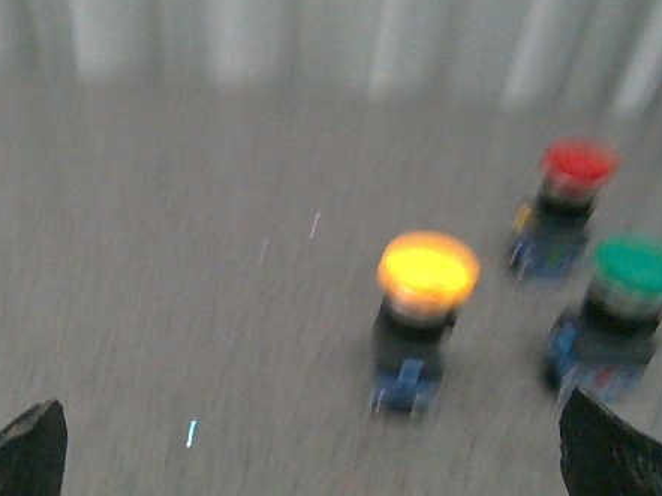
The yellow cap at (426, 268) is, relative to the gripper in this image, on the right.
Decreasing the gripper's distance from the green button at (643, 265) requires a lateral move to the right.
